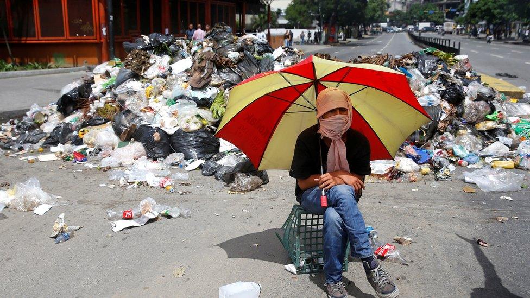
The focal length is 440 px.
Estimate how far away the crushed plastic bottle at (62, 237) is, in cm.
389.6
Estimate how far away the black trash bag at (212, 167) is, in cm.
583.2
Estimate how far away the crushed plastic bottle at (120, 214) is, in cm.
434.2
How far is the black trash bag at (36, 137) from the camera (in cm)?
756.2
